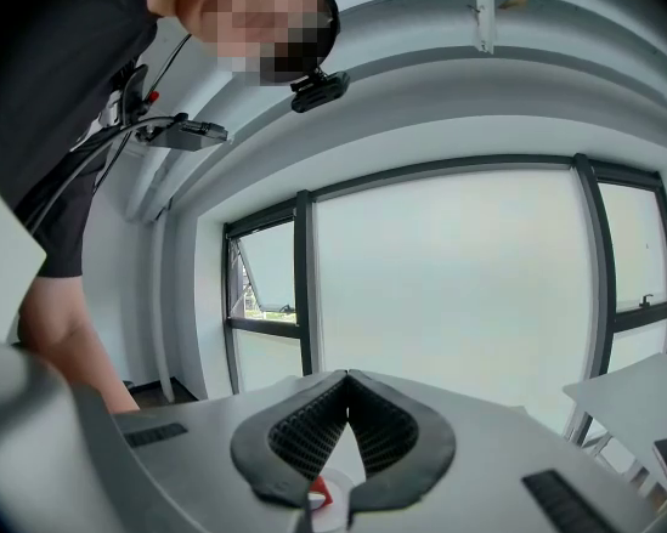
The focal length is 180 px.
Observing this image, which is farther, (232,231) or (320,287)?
(232,231)

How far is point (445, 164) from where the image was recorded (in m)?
0.766

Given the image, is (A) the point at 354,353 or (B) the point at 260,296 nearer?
(A) the point at 354,353

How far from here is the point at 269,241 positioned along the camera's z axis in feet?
4.738

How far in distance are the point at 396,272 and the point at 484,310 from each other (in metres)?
0.470

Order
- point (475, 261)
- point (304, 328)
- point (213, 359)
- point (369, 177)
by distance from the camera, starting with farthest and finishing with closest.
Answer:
point (213, 359)
point (304, 328)
point (369, 177)
point (475, 261)

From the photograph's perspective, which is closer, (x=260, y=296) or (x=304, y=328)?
(x=304, y=328)

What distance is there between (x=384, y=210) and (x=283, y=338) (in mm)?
1062

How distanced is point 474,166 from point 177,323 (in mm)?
2619

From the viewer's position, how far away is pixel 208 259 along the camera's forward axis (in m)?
1.398

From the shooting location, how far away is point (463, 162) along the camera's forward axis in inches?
28.45

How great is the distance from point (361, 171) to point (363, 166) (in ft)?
0.149

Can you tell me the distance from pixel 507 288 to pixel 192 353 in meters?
2.274

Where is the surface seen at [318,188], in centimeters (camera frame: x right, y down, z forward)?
(-9.3, -48.4, 110.4)

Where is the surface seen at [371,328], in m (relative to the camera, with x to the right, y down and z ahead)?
(0.204, 0.338, 0.954)

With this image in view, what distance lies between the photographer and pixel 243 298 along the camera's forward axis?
1617 mm

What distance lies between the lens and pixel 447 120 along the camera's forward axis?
0.520 metres

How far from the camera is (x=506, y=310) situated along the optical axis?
63.9cm

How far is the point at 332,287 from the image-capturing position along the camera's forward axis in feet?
3.545

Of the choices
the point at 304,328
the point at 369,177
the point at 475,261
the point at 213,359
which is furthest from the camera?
the point at 213,359

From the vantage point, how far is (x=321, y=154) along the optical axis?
780 millimetres

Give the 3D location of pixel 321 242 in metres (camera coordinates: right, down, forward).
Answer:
(-0.076, -0.151, 1.135)

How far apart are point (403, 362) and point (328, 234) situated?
0.844 m
